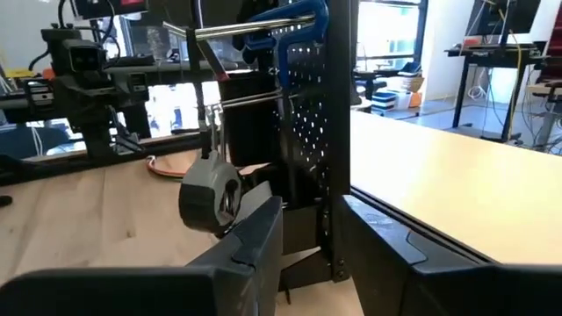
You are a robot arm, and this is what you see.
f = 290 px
Q: From where this photo was taken, how far away is the point at (312, 277)?
A: 307 mm.
Q: From where this photo was taken, how far away is the point at (297, 235)?
A: 283 mm.
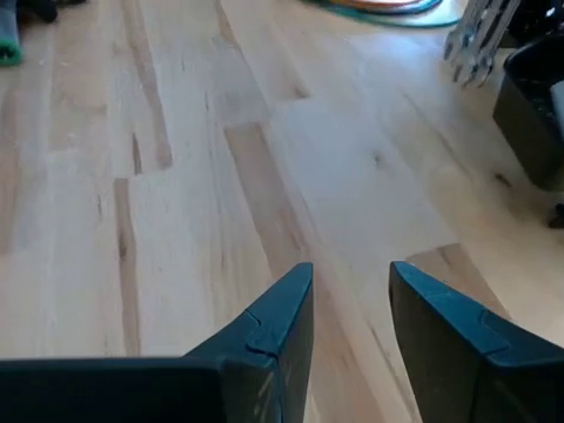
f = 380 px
Q: From where this photo was taken, how far away is the point at (11, 73)?
A: 365 mm.
Q: From where this photo was taken, how far away is the point at (91, 196)?
A: 278 mm.
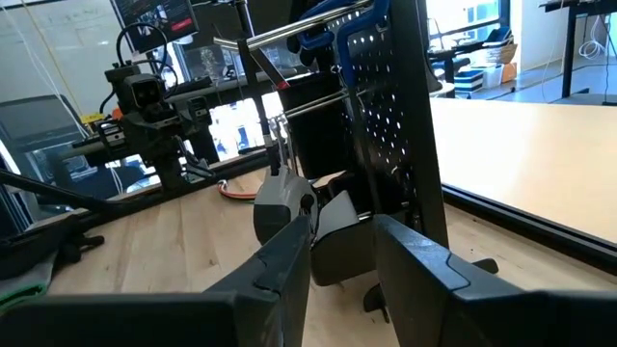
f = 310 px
Q: From where this photo was taken, how far away is the point at (523, 166)?
A: 488 mm.
Q: From where this photo was taken, how far away is the point at (268, 212)?
A: 261 mm.
